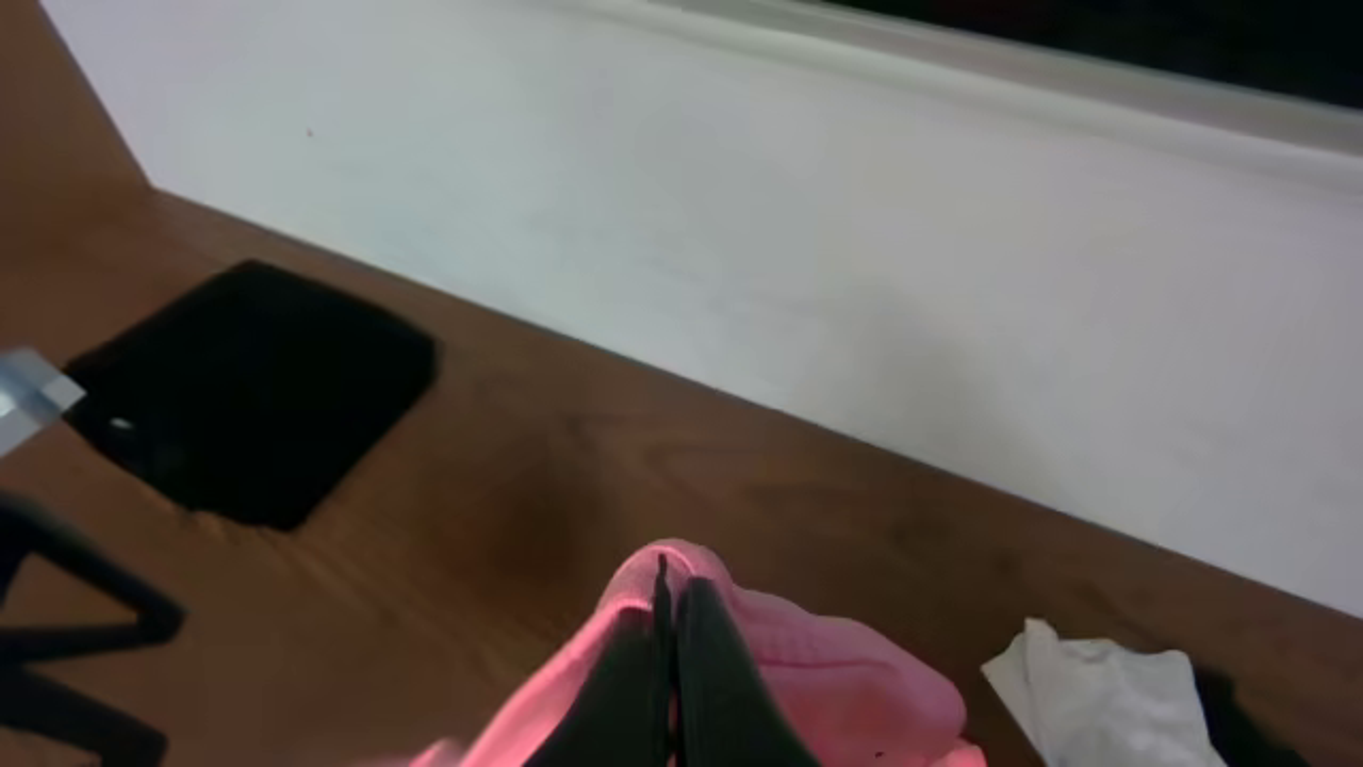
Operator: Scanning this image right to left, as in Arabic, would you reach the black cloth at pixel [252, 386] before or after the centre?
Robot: After
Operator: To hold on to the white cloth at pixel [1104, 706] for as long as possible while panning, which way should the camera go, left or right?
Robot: Right
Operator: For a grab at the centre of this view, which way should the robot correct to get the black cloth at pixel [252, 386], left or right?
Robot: Left
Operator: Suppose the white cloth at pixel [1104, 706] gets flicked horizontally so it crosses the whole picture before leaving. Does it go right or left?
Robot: Left
